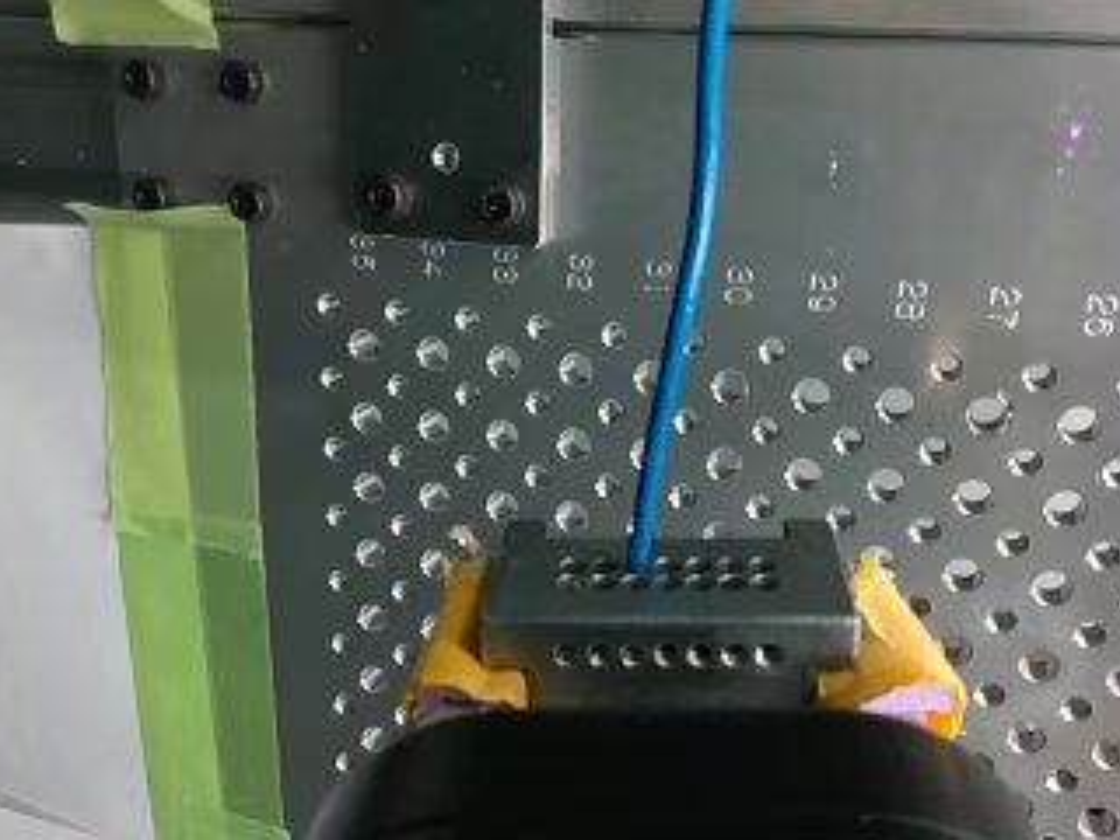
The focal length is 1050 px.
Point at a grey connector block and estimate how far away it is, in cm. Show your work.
Location: (673, 593)
Opposite edges: (481, 611), (859, 616)
Size in pixels = √((859 - 481)² + (616 - 611)²) = 378 px
True size ≈ 4.1 cm
Depth = focal length · true size / size in pixels = 1050 · 4.1 / 378 = 11.4 cm
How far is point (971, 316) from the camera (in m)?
0.238
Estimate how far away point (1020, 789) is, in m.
0.266
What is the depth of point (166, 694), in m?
0.335
